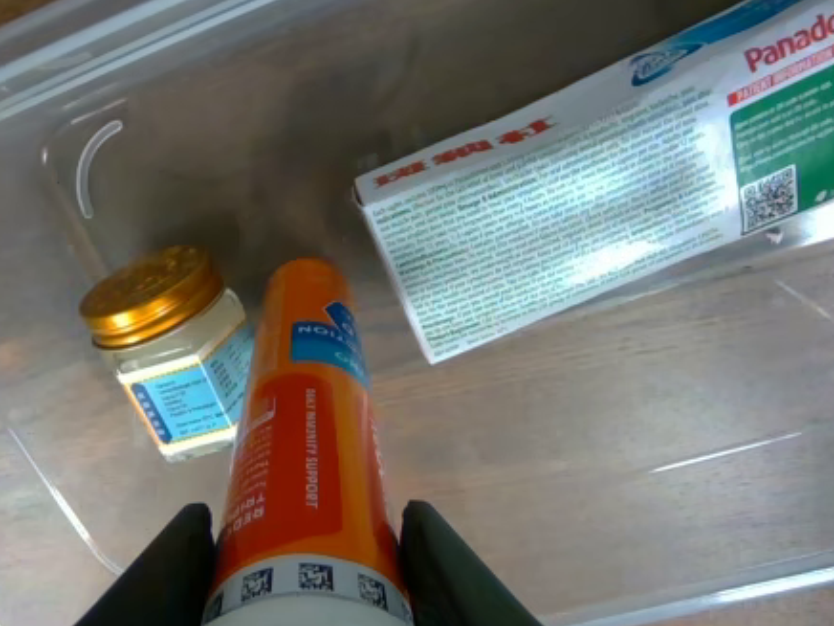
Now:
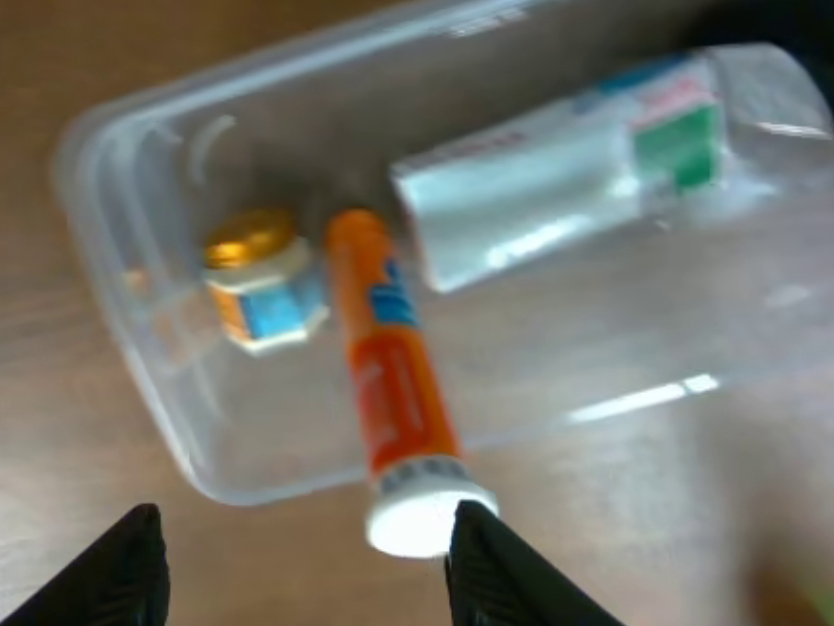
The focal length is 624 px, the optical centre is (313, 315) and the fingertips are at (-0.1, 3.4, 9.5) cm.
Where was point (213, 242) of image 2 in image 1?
[92, 305]
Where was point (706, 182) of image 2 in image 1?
out of view
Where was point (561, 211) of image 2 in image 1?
[611, 238]
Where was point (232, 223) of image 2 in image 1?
[122, 276]
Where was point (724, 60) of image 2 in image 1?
out of view
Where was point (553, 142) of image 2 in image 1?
[598, 132]
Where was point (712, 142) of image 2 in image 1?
out of view
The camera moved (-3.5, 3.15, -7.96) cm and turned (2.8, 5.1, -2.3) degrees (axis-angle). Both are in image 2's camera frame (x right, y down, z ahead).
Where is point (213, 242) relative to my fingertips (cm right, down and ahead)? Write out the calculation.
In image 1: (92, 305)
Lens distortion: small
Without the rotation = (92, 305) rotated by (-2.8, -5.1, 2.3) degrees = (27, 325)
Shift in x = 27 - 213 = -186 px
Pixels from centre = 27 - 313 = -286 px
Depth = (focal length * move right - pixels from centre * move ahead) / shift = (624 * (-3.5) - (-286) * (-7.96)) / (-186) = (-2184 - 2276.56) / (-186) = -4460.56 / (-186) = 24.0 cm
Right of the camera = (x - centre x) * depth / focal length = (213 - 313) * 24.0 / 624 = -3.8 cm
Down from the camera = (y - centre y) * depth / focal length = (242 - 315) * 24.0 / 624 = -2.8 cm
Offset = (right, down, depth) - fingertips = (-3.8, -2.8, 24.0) - (-0.1, 3.4, 9.5) = (-3.7, -6.2, 14.5) cm
Would closing now pinch that exact spot? no
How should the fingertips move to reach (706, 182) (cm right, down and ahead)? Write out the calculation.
In image 1: out of view, so can't triangulate
Depth by eye: about 24.2 cm
Right of the camera: about 15.4 cm
Down from the camera: about -5.2 cm
Offset = (right, down, depth) - fingertips = (15.4, -5.2, 24.2) - (-0.1, 3.4, 9.5) = (15.5, -8.6, 14.7) cm
Would closing now pinch that exact spot? no
